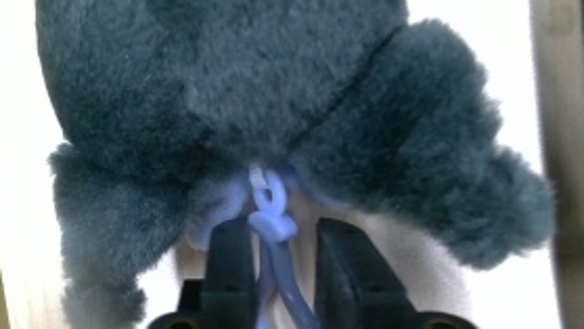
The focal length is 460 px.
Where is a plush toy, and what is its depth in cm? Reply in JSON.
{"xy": [241, 93], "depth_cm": 7.3}
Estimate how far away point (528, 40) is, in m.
0.093
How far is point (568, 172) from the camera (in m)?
0.095
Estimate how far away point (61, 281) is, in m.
0.133
